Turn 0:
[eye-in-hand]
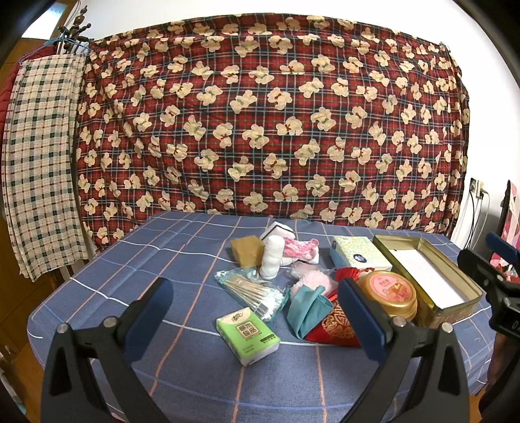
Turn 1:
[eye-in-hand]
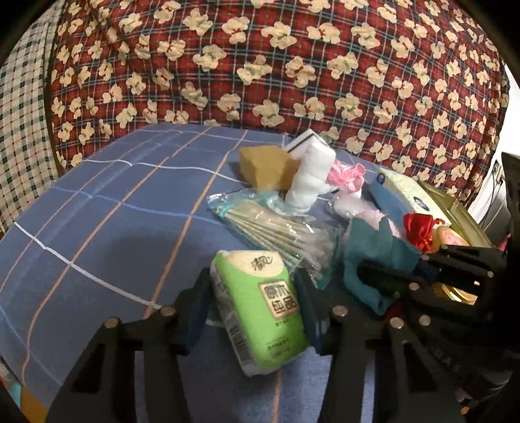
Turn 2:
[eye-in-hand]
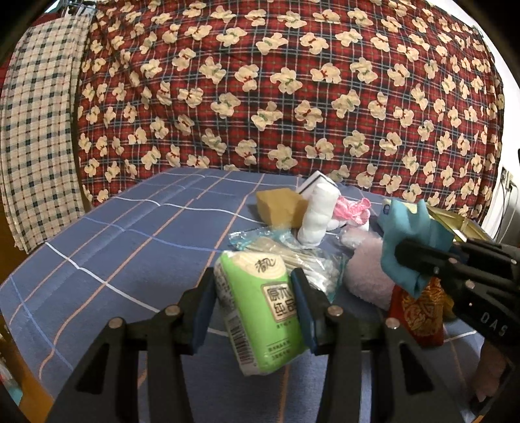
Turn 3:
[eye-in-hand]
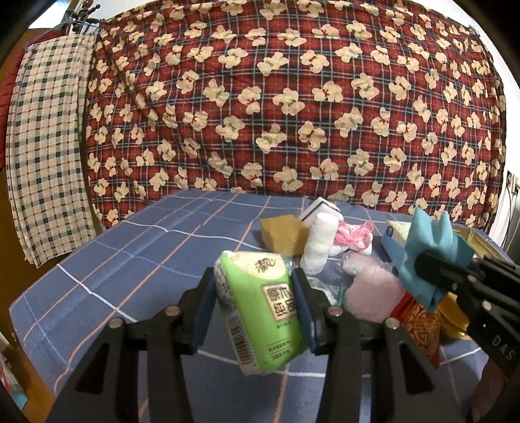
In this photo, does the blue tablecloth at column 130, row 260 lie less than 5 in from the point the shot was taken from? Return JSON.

{"answer": false}

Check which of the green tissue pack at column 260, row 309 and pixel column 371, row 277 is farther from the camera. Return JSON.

{"answer": "pixel column 371, row 277"}

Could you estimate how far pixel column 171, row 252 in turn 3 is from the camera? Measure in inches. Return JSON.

{"answer_in": 10.7}

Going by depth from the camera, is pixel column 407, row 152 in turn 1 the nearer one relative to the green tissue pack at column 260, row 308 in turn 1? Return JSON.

{"answer": false}

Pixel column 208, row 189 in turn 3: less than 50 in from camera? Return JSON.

{"answer": true}

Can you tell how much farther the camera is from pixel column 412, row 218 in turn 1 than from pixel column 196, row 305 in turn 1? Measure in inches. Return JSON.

{"answer_in": 2.6}

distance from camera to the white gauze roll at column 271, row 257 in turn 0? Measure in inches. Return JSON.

{"answer_in": 13.1}

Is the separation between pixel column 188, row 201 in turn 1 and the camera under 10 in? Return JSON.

{"answer": true}

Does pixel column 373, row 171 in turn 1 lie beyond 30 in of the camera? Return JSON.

{"answer": false}

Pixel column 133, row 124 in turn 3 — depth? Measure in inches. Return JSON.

{"answer_in": 21.5}

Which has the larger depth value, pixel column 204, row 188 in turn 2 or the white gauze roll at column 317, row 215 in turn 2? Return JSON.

{"answer": "pixel column 204, row 188 in turn 2"}

